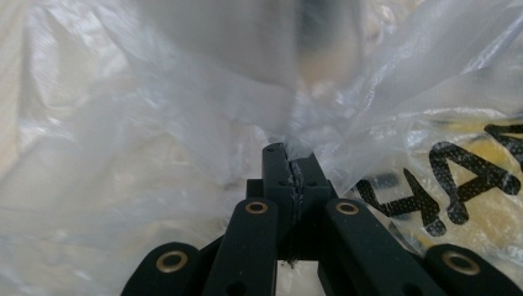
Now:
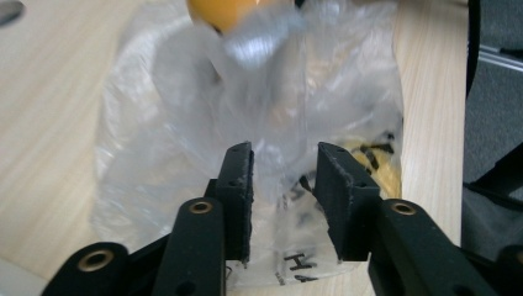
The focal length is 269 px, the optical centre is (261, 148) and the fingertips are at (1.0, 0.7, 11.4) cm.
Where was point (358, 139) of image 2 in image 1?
[483, 116]
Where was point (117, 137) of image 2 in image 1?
[52, 106]
